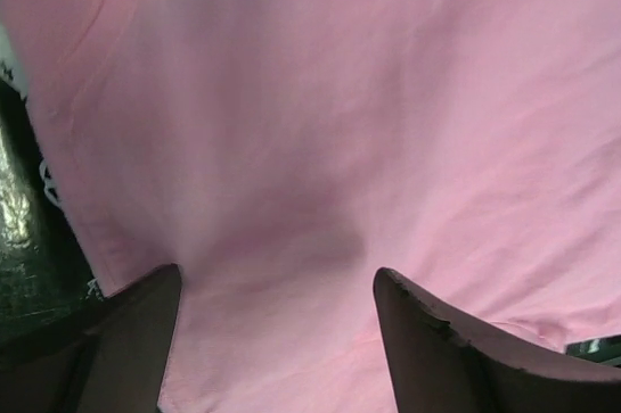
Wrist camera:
Question: In the direction the gripper is pointing, how far off is the pink cloth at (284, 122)? [m]
Answer: 0.036

